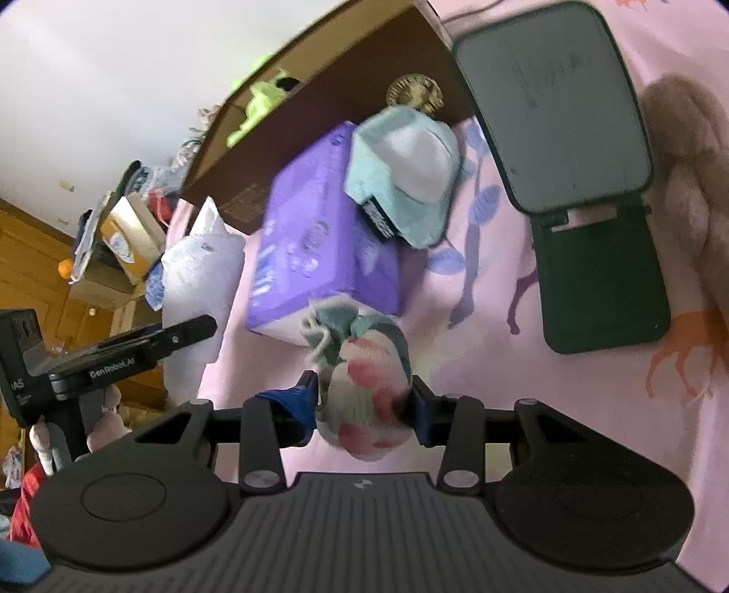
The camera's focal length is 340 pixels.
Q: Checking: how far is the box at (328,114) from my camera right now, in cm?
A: 24.2 cm.
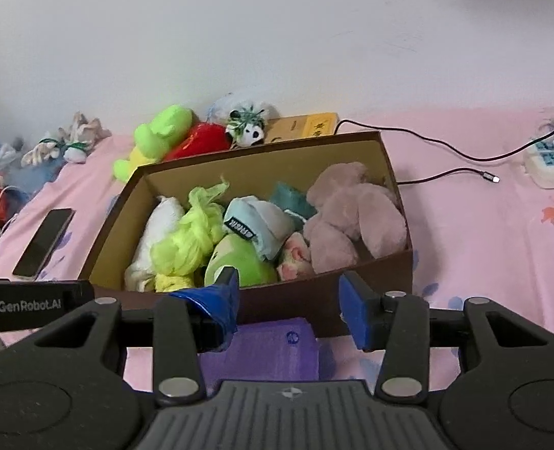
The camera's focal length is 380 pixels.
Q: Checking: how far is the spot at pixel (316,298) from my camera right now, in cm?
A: 31.0 cm.
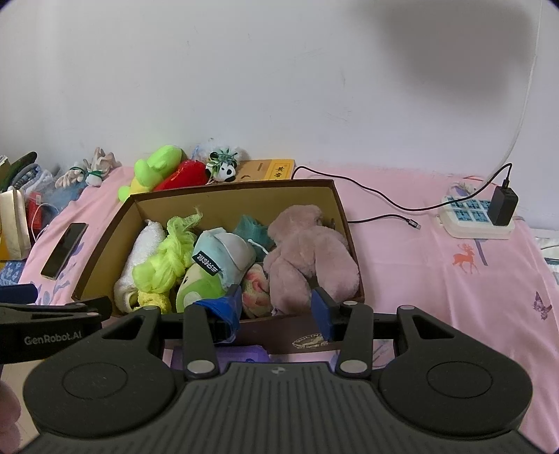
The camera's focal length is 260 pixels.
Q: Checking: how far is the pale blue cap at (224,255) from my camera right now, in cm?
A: 26.0 cm.
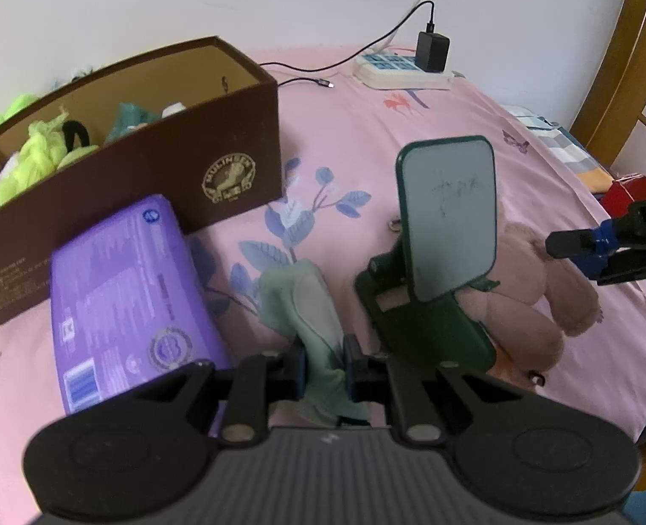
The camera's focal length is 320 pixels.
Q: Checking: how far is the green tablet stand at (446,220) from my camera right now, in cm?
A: 15.0 cm.
